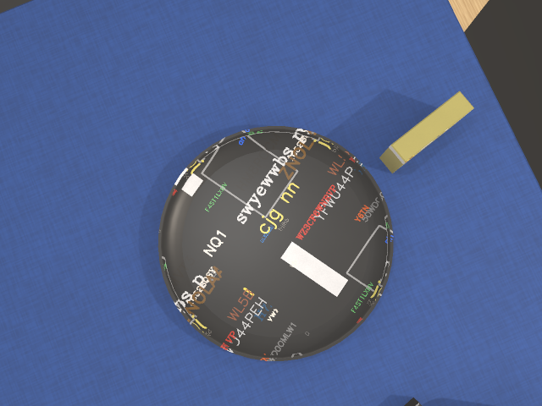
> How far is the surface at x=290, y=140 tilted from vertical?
About 61°
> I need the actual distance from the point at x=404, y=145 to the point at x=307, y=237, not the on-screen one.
About 0.097 meters
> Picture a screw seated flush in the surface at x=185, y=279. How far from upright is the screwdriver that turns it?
About 21°
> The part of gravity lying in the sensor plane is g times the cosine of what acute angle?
About 83°
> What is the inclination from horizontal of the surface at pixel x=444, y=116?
About 0°
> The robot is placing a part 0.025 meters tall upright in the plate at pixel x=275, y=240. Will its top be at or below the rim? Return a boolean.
False
